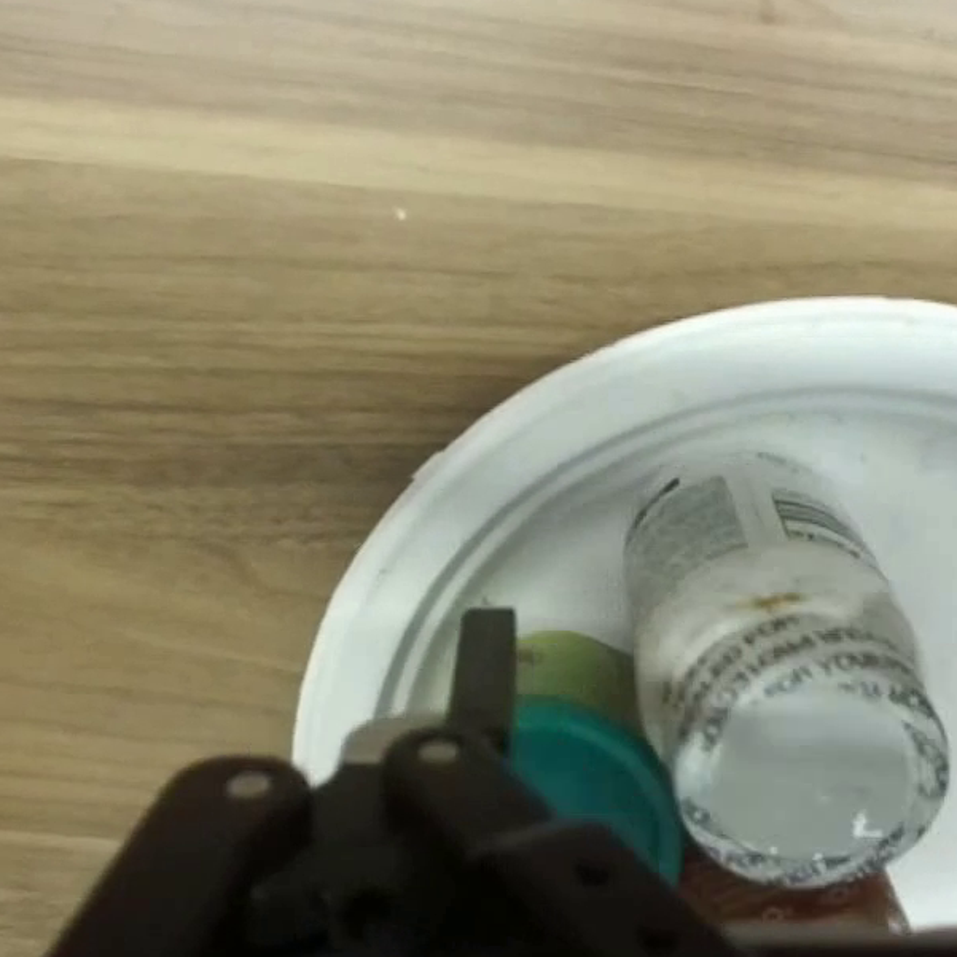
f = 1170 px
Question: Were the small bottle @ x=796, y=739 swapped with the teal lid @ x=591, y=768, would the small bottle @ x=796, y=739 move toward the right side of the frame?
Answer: no

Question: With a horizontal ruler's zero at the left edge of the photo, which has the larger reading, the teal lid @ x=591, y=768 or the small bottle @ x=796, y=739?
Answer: the small bottle

